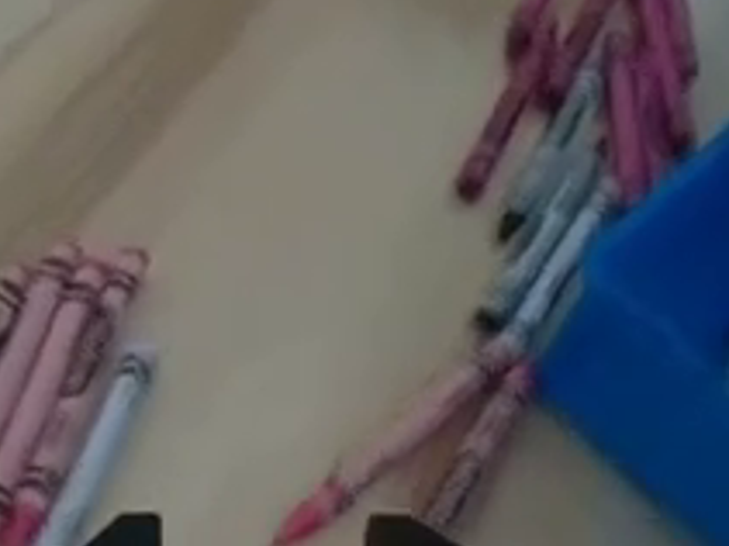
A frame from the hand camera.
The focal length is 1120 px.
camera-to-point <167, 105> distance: 34 centimeters
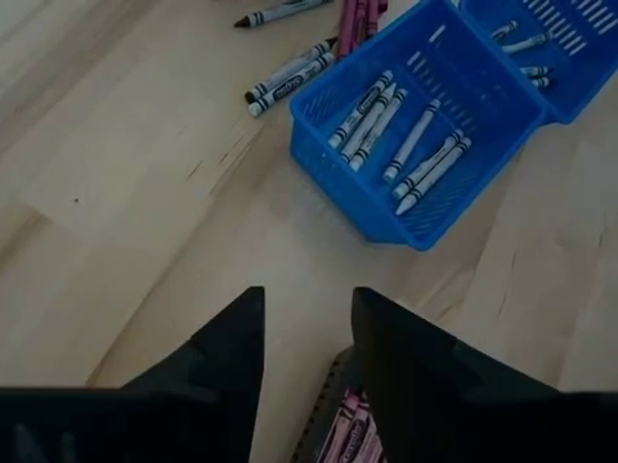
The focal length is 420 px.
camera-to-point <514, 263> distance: 33 centimeters
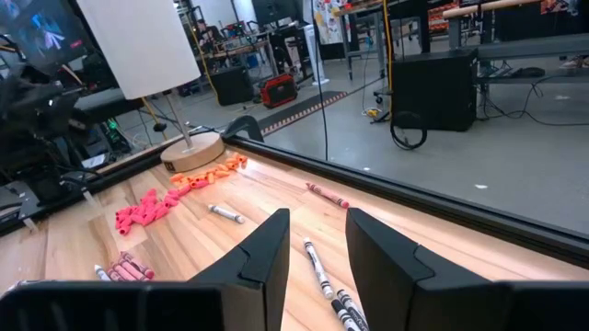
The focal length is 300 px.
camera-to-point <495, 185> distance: 164 centimeters
